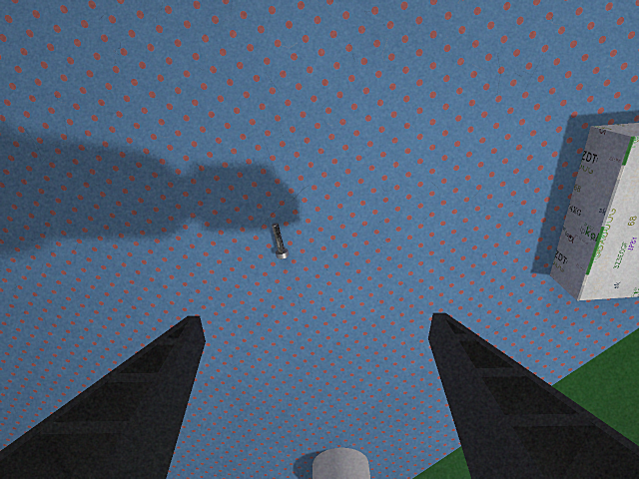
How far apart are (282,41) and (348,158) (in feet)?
0.206

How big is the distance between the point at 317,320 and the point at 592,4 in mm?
216

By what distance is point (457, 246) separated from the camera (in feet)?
0.689

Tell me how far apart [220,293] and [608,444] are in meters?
0.194

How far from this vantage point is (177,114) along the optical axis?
17.3 cm

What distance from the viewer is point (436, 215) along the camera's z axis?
0.200 metres

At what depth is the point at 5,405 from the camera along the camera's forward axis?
0.270 metres

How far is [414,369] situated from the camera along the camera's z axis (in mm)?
257

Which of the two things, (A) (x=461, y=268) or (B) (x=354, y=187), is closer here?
(B) (x=354, y=187)

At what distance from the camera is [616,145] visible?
0.163 meters

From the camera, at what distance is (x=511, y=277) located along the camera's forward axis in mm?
221

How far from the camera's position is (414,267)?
217 mm

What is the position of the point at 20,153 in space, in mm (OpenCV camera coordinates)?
(-155, -45, 181)

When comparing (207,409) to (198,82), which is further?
(207,409)

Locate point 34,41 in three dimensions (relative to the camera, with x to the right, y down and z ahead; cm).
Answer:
(-12.9, -9.0, 15.8)

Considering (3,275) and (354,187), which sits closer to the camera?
(354,187)

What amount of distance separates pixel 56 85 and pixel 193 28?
0.073 meters
